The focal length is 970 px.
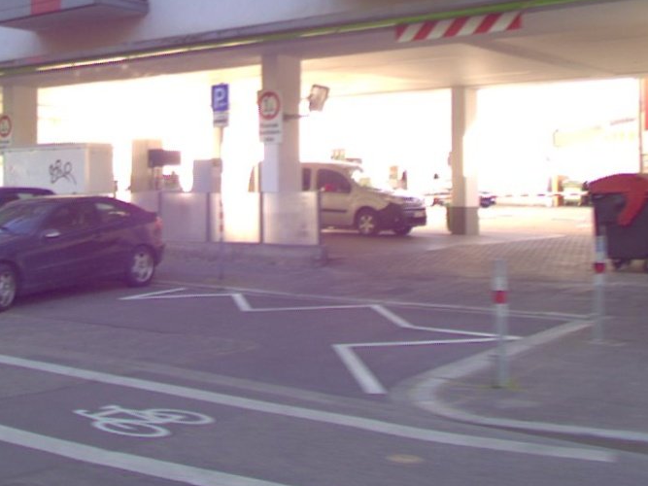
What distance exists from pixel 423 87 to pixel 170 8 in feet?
28.2

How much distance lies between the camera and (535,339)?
9.52 meters

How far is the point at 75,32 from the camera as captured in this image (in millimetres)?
19363

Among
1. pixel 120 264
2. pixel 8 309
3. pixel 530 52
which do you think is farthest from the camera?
pixel 530 52

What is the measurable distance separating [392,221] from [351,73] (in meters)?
3.51

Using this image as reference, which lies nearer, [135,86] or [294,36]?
[294,36]

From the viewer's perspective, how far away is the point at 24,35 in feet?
66.3

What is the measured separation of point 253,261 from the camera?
17119 mm

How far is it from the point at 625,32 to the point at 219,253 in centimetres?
775

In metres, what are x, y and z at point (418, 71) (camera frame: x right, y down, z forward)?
(1.99, -3.62, 21.24)

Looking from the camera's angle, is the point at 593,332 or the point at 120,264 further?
the point at 120,264

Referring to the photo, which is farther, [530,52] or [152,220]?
[530,52]

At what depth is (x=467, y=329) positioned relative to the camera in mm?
10311

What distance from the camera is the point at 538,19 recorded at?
47.8ft

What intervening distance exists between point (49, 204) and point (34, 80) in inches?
352

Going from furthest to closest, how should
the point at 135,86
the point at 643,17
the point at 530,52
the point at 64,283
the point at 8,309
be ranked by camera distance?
the point at 135,86
the point at 530,52
the point at 643,17
the point at 64,283
the point at 8,309

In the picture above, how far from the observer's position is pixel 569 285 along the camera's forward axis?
13.4m

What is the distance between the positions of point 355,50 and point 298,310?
7.36 m

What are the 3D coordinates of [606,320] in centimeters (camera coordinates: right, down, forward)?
(289, 77, 1070)

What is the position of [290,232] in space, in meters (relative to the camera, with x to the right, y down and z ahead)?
(-0.61, -0.18, 16.84)

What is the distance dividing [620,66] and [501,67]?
8.05 feet

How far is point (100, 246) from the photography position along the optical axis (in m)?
13.4

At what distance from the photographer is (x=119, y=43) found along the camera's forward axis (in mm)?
17839
